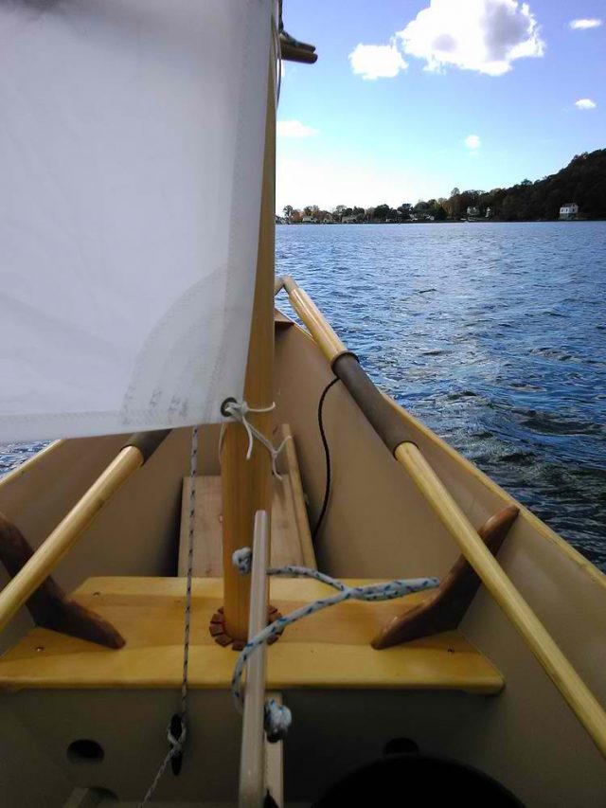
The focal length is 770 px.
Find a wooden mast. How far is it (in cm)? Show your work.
Pixel: (259, 392)
Endpoints: (236, 643), (269, 65)
Apparent size = √((269 − 236)² + (643 − 65)²) = 579 px
True size ≈ 94.5 cm
Depth = focal length × true size / apparent size = 770 × 94.5 / 579 = 125.7 cm
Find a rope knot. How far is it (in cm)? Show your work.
Pixel: (251, 429)
Endpoints: (227, 399), (281, 477)
Apparent size = √((281 − 227)² + (477 − 399)²) = 95 px
True size ≈ 14.4 cm
Depth = focal length × true size / apparent size = 770 × 14.4 / 95 = 116.7 cm
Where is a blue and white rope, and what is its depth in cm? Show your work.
Pixel: (280, 623)
Endpoints: (231, 691), (436, 578)
Apparent size = √((436 − 231)² + (691 − 578)²) = 234 px
True size ≈ 33.0 cm
Depth = focal length × true size / apparent size = 770 × 33.0 / 234 = 108.6 cm
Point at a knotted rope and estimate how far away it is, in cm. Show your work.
Pixel: (182, 716)
Endpoints: (139, 807), (196, 426)
Apparent size = √((196 − 139)² + (807 − 426)²) = 385 px
True size ≈ 65.0 cm
Depth = focal length × true size / apparent size = 770 × 65.0 / 385 = 130.0 cm
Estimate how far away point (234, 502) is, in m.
1.287
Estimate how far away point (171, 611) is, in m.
1.479
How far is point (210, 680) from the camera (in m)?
1.285
